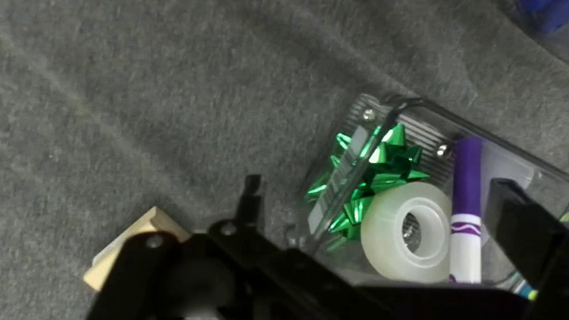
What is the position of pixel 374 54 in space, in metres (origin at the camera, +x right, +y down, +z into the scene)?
(0.049, -0.058, 0.221)

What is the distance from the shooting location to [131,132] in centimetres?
23.0

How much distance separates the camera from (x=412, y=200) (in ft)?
0.721

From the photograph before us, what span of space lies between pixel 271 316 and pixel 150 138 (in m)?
0.158

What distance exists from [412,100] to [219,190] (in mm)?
124

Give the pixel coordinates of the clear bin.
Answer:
(336, 183)

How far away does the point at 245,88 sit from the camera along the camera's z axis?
0.738 ft

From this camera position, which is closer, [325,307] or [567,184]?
[325,307]

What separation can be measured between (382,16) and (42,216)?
22.1 cm

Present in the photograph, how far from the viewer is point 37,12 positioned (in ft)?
0.671

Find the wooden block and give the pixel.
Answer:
(145, 223)

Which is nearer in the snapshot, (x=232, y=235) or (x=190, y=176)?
(x=232, y=235)

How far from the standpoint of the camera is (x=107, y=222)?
0.821 ft

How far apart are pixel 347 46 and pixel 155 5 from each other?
0.328ft

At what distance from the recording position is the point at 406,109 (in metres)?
0.234

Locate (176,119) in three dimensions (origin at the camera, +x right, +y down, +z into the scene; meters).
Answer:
(-0.059, -0.022, 0.229)

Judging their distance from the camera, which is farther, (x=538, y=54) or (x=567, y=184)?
(x=567, y=184)

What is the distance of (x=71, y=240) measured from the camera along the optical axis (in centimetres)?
25.1

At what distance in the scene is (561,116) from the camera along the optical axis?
23.9 cm
